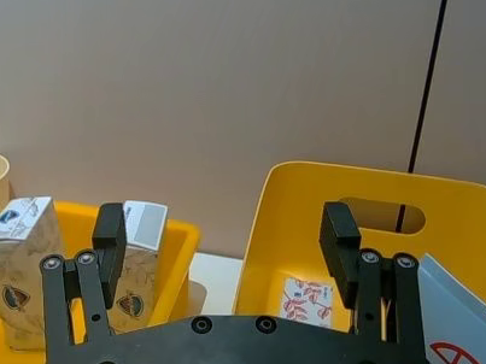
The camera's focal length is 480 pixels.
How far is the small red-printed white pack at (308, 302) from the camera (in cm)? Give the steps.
Real span ≈ 4.4 cm
Opposite edges: (283, 298), (331, 306)
Span in the image = √((331 - 283)² + (306 - 298)²) = 49 px
Distance = focal length × real span / span in the image = 480 × 4.4 / 49 = 43.1 cm
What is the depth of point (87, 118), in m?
0.48
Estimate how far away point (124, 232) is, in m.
0.16
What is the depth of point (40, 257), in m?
0.34
